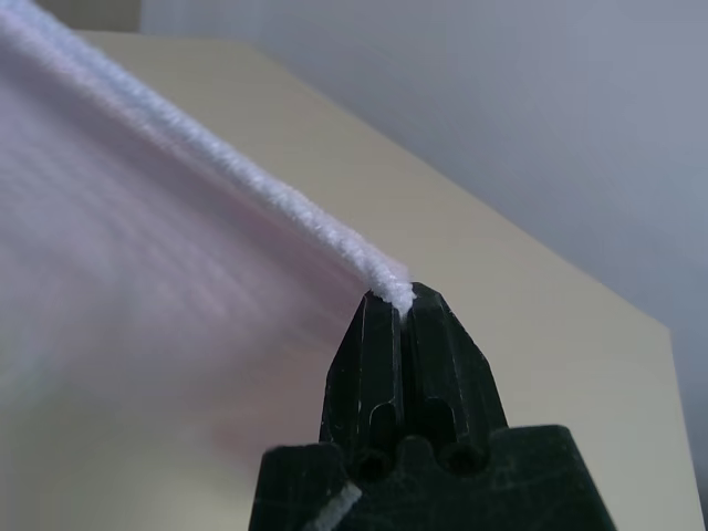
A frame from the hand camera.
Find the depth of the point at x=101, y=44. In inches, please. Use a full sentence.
The distance between the camera and the point at x=101, y=44 comes out to 26.7 inches.
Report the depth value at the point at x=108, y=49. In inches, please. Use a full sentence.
In this image, the depth of the point at x=108, y=49 is roughly 26.7 inches.
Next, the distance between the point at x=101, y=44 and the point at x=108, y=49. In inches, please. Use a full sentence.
The real-world distance between the point at x=101, y=44 and the point at x=108, y=49 is approximately 0.6 inches.
